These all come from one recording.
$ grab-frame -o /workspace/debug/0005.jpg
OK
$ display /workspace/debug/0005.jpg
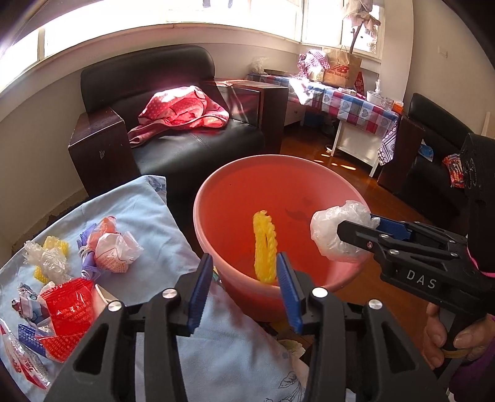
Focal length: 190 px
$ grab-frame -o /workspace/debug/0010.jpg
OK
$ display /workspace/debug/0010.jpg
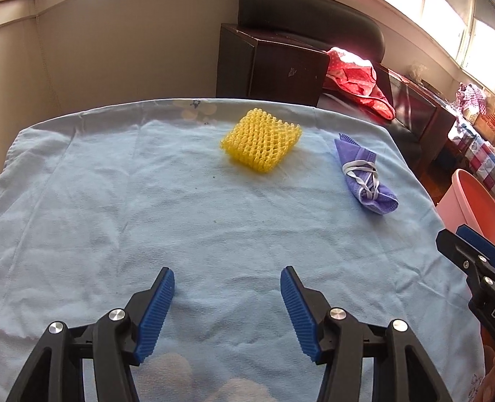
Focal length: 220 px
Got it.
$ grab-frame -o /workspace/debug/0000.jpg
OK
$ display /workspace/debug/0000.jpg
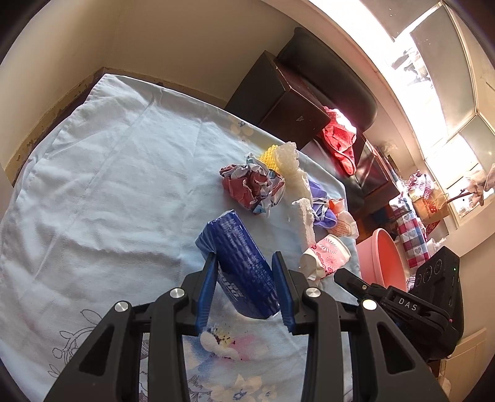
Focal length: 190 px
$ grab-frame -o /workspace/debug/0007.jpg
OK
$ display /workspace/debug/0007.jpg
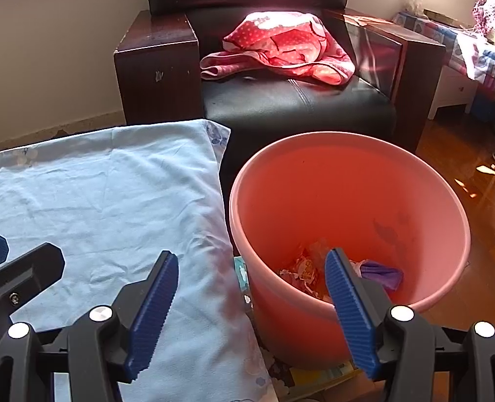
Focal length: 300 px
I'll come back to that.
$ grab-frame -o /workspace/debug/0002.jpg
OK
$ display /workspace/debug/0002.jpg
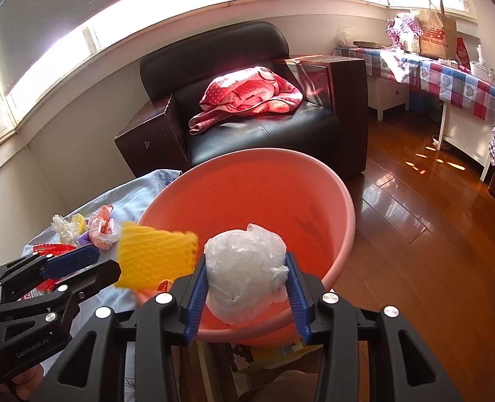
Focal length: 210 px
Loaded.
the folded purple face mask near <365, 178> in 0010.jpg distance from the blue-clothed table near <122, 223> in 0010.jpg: 202 millimeters.
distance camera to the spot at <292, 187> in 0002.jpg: 266 millimeters.
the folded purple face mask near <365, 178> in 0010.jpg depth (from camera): 182 millimeters.
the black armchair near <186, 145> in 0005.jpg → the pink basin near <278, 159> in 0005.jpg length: 473 millimeters.
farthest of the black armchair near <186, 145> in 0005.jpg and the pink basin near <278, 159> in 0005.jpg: The black armchair.
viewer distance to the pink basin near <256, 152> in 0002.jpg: 263 millimeters.
